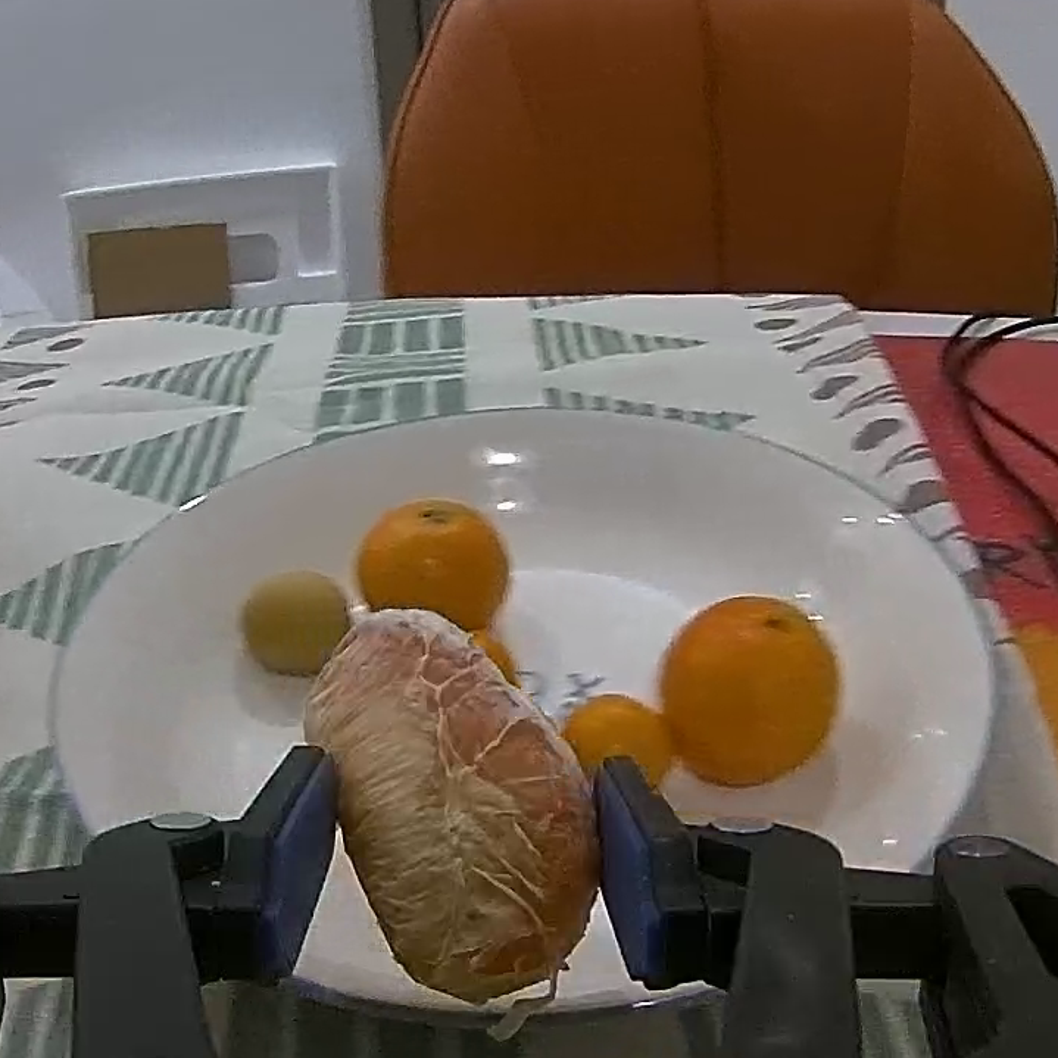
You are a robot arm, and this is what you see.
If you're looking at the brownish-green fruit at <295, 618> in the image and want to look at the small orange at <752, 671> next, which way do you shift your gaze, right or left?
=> right
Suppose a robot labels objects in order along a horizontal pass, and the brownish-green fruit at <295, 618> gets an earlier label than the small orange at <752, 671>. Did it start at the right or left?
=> left
